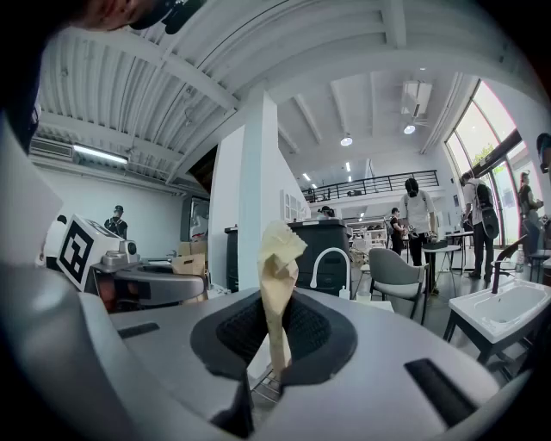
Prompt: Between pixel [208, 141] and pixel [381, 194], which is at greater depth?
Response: pixel [381, 194]

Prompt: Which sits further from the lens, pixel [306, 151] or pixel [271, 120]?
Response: pixel [306, 151]

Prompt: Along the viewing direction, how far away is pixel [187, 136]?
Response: 1.70 m

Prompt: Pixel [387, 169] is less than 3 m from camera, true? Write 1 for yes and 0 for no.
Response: 0

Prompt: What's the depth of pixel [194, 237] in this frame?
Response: 1.82 m

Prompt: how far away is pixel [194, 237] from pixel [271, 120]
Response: 1.89 m

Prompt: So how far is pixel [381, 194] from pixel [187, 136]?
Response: 6.68 m

